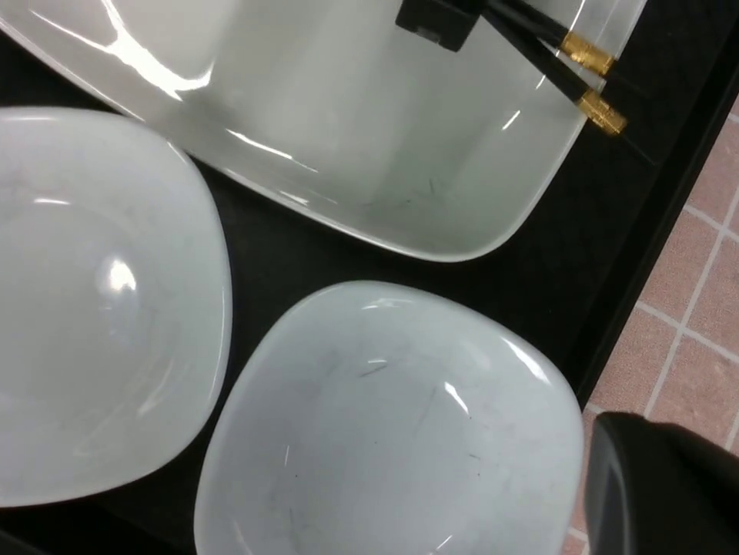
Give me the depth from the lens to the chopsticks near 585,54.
259 millimeters
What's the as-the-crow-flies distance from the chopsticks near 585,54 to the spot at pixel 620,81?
28 millimeters
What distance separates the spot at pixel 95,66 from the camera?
258 millimeters
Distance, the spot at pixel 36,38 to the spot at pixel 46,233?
69 millimeters
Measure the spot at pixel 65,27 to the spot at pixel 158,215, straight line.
78 millimeters
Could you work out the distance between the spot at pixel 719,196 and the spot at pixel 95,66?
259 millimeters
